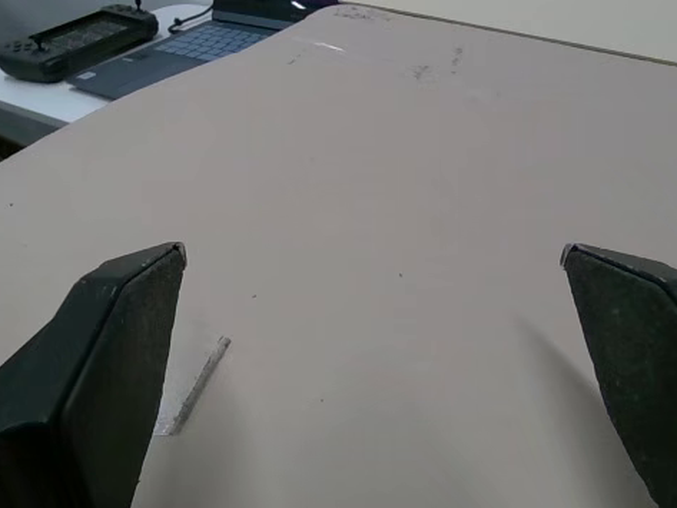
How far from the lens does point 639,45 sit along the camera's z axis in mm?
265

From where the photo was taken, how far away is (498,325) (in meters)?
0.133

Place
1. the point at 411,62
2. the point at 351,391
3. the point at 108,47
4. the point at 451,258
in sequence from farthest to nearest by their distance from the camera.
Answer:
the point at 108,47 → the point at 411,62 → the point at 451,258 → the point at 351,391

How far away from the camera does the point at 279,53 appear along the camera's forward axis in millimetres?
274

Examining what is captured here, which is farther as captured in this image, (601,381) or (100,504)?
(601,381)

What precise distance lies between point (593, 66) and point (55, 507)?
0.261 metres

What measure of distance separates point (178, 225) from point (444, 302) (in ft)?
0.264

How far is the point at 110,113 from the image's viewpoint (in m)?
0.226

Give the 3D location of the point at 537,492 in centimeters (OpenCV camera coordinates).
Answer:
(3.5, 4.2, 10.2)

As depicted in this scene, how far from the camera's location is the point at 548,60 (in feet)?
0.837

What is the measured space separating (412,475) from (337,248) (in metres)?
0.067

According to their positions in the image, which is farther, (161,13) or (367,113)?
(161,13)

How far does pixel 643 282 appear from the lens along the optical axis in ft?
0.264

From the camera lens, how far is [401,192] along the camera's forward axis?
0.176 metres

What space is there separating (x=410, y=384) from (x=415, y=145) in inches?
4.08

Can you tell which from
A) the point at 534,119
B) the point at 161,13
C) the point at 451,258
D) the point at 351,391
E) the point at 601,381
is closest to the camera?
the point at 601,381

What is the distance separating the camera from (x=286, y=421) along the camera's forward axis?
0.115 m

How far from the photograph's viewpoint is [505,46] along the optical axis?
0.271 metres

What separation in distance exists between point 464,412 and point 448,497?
0.060ft

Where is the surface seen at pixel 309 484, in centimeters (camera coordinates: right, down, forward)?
(-0.5, 4.2, 10.4)

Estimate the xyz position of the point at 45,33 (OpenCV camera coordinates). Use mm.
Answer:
(-373, -281, 689)

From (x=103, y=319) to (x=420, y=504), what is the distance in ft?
0.213

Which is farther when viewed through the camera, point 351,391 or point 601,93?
point 601,93
